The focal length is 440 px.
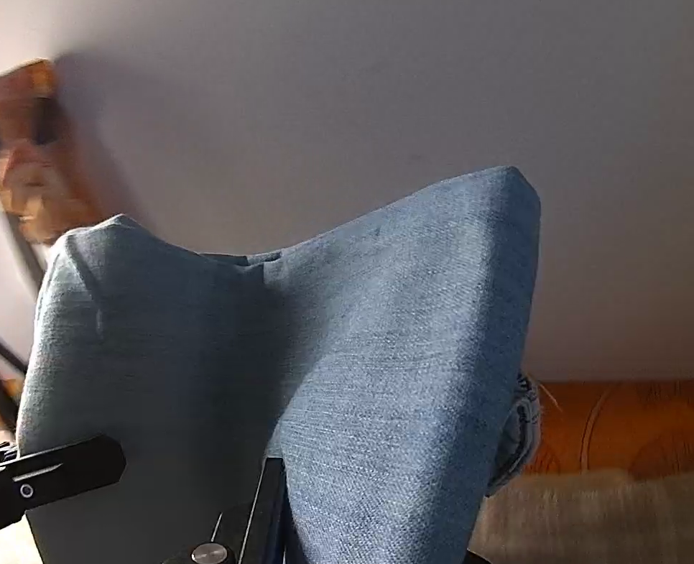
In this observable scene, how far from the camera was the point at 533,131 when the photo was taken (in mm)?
216

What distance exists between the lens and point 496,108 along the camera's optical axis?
0.216 metres

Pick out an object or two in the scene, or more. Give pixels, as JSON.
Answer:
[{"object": "pants", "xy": [386, 373]}]

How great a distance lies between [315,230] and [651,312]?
24.9 centimetres

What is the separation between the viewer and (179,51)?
8.92 inches

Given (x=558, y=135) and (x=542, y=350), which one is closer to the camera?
(x=558, y=135)

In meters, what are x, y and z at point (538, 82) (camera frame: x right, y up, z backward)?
(0.101, 0.109, -0.202)

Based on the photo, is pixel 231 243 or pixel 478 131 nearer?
pixel 478 131

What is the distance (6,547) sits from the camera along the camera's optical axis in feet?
0.902

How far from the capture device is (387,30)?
0.203 m

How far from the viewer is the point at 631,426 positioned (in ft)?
0.890

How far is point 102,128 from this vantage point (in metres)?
0.262

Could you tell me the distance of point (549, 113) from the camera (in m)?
0.209

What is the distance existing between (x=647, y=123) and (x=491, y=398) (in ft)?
0.704

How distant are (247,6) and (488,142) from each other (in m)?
0.152

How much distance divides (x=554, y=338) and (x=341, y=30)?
0.247 m

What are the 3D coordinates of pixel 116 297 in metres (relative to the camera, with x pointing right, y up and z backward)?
(-0.073, -0.003, -0.126)
